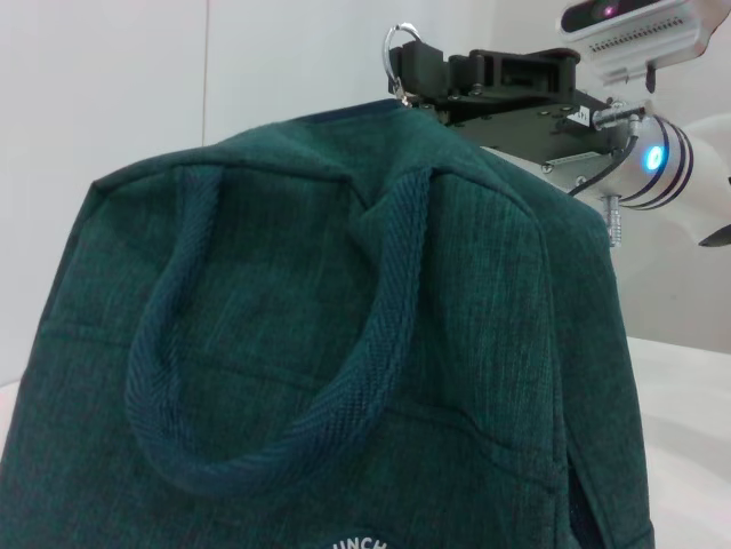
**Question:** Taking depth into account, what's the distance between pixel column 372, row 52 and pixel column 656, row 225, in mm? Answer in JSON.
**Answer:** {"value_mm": 895}

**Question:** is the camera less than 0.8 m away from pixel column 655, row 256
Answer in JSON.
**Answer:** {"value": false}

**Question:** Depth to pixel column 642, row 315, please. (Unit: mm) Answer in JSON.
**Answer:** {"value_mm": 1603}

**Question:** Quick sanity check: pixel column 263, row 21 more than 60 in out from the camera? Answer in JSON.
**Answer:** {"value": false}

